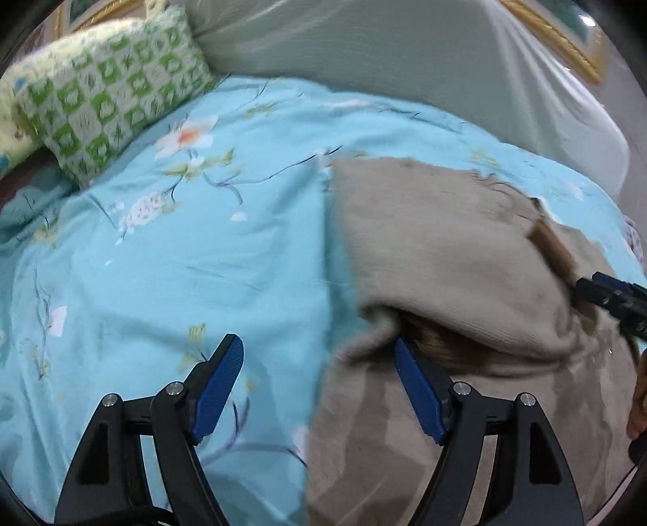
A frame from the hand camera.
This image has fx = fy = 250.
Q: What depth would a depth sensor at the camera report for the spot at pixel [250, 255] (centimeters)?
A: 18.4 centimeters
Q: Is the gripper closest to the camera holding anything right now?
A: No, its blue-padded jaws are open, with nothing clamped between them.
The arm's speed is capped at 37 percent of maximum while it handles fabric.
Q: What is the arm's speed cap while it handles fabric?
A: The speed cap is 37 percent of maximum.
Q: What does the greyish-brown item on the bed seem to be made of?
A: It seems to be made of a soft knitted fabric.
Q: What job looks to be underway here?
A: It looks like a piece of clothing is being folded or arranged on a bed.
